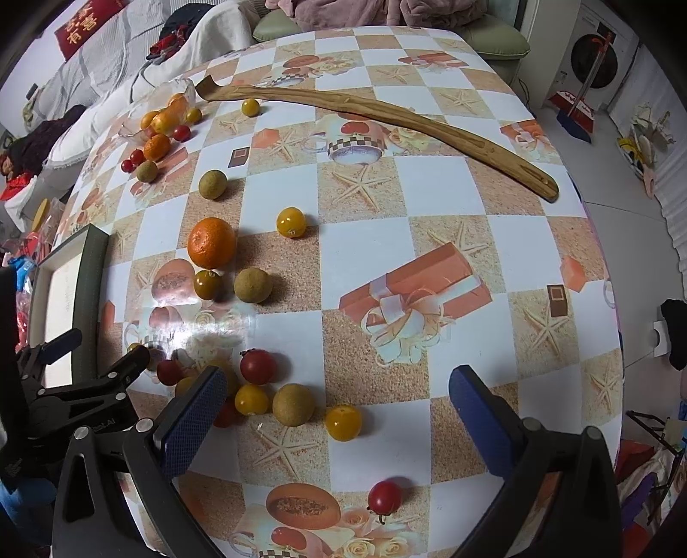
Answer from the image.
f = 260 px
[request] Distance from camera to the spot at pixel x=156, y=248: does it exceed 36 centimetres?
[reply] No.
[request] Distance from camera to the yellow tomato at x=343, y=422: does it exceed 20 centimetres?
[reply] No.
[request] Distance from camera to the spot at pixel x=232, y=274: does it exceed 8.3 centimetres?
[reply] Yes.
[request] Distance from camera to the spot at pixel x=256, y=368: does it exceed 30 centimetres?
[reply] No.
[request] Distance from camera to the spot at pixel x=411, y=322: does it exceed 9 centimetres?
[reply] Yes.
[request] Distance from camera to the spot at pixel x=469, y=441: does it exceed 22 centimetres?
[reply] No.
